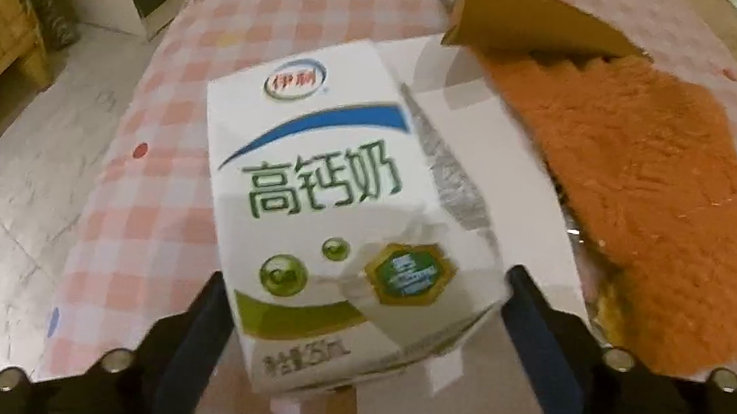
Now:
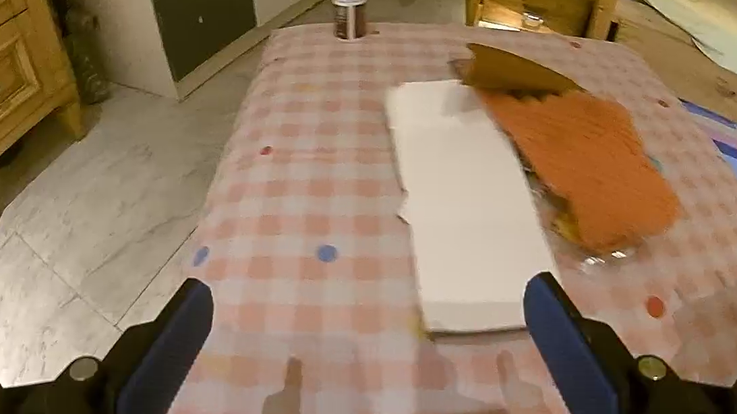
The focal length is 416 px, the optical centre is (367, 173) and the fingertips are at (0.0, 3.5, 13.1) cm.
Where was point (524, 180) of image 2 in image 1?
[560, 212]
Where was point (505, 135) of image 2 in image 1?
[523, 131]
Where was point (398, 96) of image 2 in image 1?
[346, 52]
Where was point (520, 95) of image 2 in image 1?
[548, 59]
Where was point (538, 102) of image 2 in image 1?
[577, 73]
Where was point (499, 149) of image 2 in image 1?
[509, 155]
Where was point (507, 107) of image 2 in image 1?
[526, 80]
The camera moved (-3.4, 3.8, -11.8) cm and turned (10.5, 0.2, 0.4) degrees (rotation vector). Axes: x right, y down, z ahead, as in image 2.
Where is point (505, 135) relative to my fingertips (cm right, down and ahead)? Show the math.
Same point in image 1: (523, 131)
Lens distortion: small
With the camera's turn undone = (523, 131) rotated by (-10.5, -0.2, -0.4) degrees = (521, 206)
Shift in y = 206 − 135 = 71 px
Pixels from centre = 206 − 173 = 33 px
Depth = (focal length × move down − pixels from centre × move ahead) ÷ shift = (416 × 3.8 − 33 × (-11.8)) ÷ 71 = (1580.8 − (-389.4)) ÷ 71 = 1970.2 ÷ 71 = 27.7 cm
Right of the camera ≈ 9.6 cm
Down from the camera ≈ -2.6 cm
Offset = (right, down, depth) − fingertips = (9.6, -2.6, 27.7) − (0.0, 3.5, 13.1) = (9.6, -6.1, 14.6) cm
Would the fingertips close on that exact spot? no
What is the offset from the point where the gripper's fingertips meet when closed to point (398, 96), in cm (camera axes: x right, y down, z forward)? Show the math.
Same point in image 1: (346, 52)
Lens distortion: small
With the camera's turn undone = (346, 52) rotated by (-10.5, -0.2, -0.4) degrees = (345, 131)
Shift in x = 345 − 398 = -53 px
Pixels from centre = 345 − 367 = -22 px
Depth = (focal length × move right − pixels from centre × move ahead) ÷ shift = (416 × (-3.4) − (-22) × (-11.8)) ÷ (-53) = (-1414.4 − 259.6) ÷ (-53) = -1674 ÷ (-53) = 31.6 cm
Right of the camera = (x − centre x) × depth ÷ focal length = (398 − 367) × 31.6 ÷ 416 = 2.4 cm
Down from the camera = (y − centre y) × depth ÷ focal length = (96 − 173) × 31.6 ÷ 416 = -5.8 cm
Offset = (right, down, depth) − fingertips = (2.4, -5.8, 31.6) − (0.0, 3.5, 13.1) = (2.4, -9.3, 18.5) cm
Would the fingertips close on that exact spot? no
